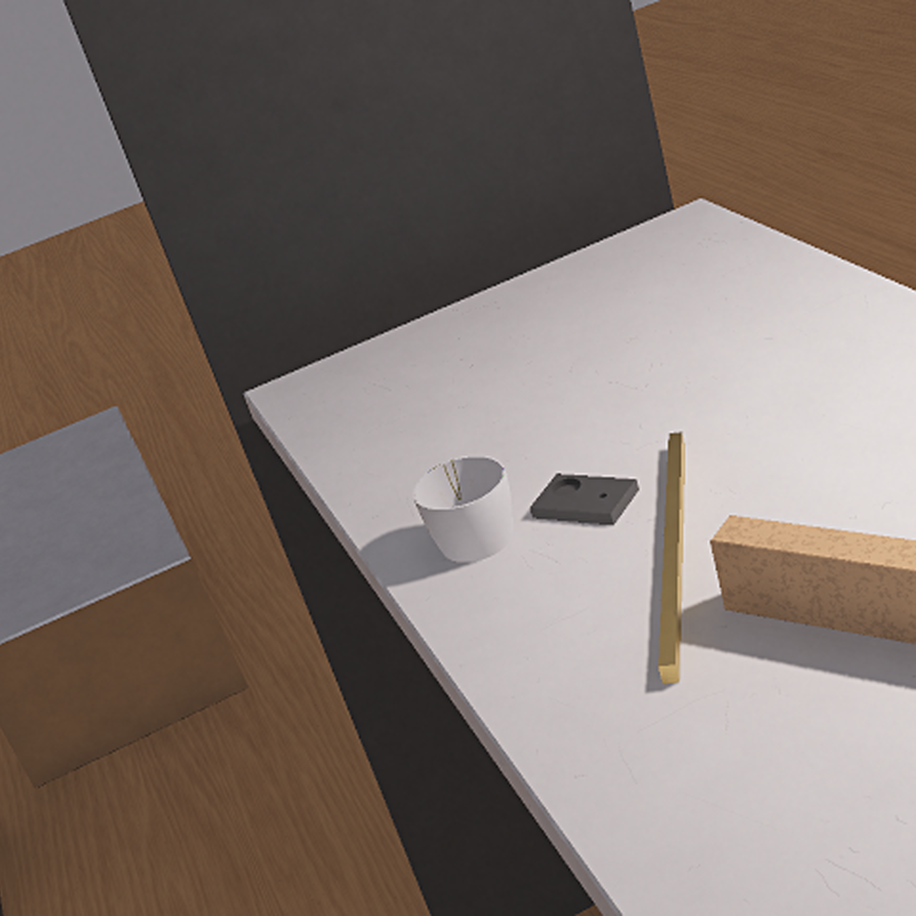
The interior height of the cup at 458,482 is 0.047 m.
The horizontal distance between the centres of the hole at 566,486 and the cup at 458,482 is 0.075 m.
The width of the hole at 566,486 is 0.022 m.
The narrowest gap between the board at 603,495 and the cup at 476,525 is 0.014 m.
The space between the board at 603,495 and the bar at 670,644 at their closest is 0.023 m.
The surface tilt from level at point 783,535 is 0 degrees.
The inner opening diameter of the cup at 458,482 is 0.064 m.
